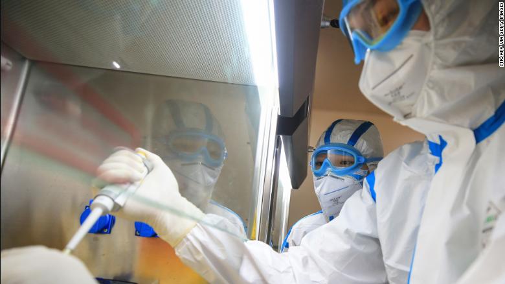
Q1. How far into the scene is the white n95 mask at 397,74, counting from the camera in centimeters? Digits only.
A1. 57.5

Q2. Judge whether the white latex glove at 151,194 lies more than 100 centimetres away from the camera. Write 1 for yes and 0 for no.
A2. 0

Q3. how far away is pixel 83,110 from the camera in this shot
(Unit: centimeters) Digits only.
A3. 39.3

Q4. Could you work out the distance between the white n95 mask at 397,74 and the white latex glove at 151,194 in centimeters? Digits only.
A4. 44.0

